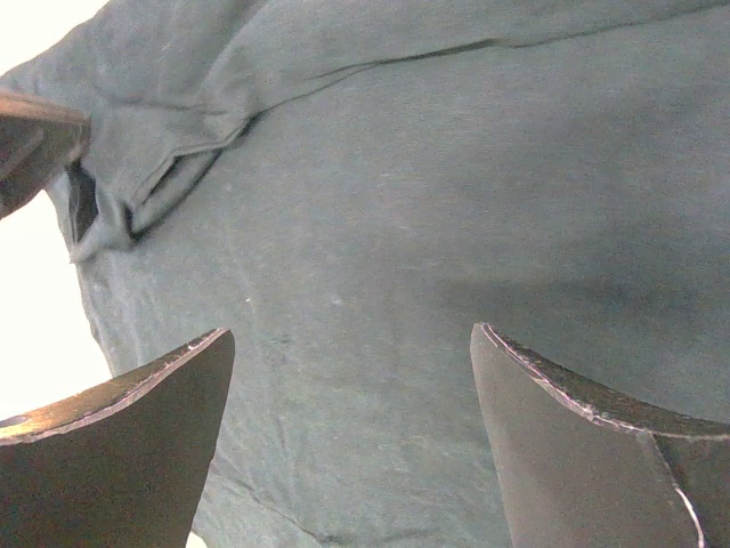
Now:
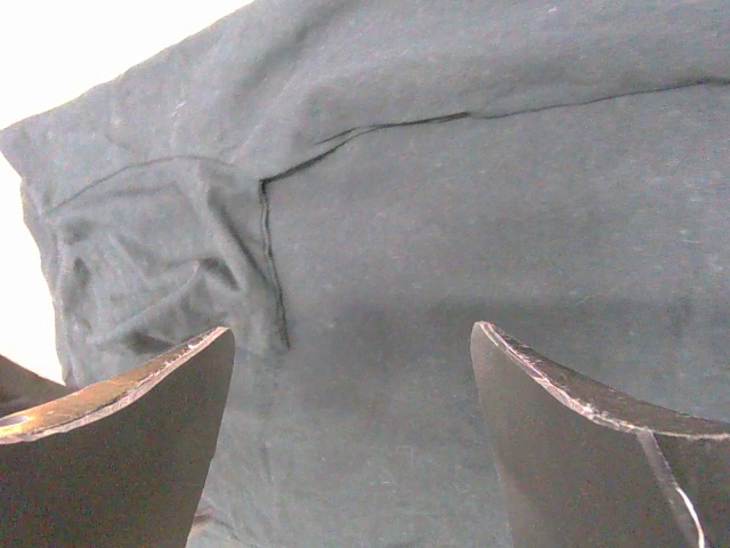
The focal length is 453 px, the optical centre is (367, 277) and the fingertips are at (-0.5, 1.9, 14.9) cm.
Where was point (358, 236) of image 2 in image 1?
[363, 201]
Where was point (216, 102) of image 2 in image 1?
[199, 41]
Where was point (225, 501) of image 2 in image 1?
[245, 465]
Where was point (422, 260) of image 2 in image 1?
[438, 232]
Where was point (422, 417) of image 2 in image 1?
[437, 406]
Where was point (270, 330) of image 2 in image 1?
[275, 302]
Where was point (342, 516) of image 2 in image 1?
[357, 495]
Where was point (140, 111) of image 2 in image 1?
[126, 56]
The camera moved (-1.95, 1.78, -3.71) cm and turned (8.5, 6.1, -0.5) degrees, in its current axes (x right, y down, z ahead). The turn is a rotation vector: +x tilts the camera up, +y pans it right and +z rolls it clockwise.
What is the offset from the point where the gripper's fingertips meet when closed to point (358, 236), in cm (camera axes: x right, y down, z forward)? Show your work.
Match in image 1: (363, 201)
Lens distortion: small
Without the rotation = (363, 201) rotated by (-8.5, -6.1, 0.5) degrees = (315, 268)
Parallax in x = 315 - 358 = -43 px
Pixels from centre = 315 - 367 = -52 px
Depth = (focal length * move right - pixels from centre * move ahead) / parallax = (453 * (-1.95) - (-52) * (-3.71)) / (-43) = (-883.35 - 192.92) / (-43) = -1076.27 / (-43) = 25.0 cm
Right of the camera = (x - centre x) * depth / focal length = (358 - 367) * 25.0 / 453 = -0.5 cm
Down from the camera = (y - centre y) * depth / focal length = (236 - 277) * 25.0 / 453 = -2.3 cm
Offset = (right, down, depth) - fingertips = (-0.5, -2.3, 25.0) - (-0.5, 1.9, 14.9) = (0.0, -4.2, 10.1) cm
Between the fingers? no
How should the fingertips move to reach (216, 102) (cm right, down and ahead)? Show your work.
Match in image 1: (199, 41)
Lens distortion: small
Without the rotation = (199, 41) rotated by (-8.5, -6.1, 0.5) degrees = (156, 111)
Parallax in x = 156 - 216 = -60 px
Pixels from centre = 156 - 367 = -211 px
Depth = (focal length * move right - pixels from centre * move ahead) / parallax = (453 * (-1.95) - (-211) * (-3.71)) / (-60) = (-883.35 - 782.81) / (-60) = -1666.16 / (-60) = 27.8 cm
Right of the camera ~ -9.4 cm
Down from the camera ~ -10.9 cm
Offset = (right, down, depth) - fingertips = (-9.4, -10.9, 27.8) - (-0.5, 1.9, 14.9) = (-8.9, -12.8, 12.9) cm
Between the fingers? no
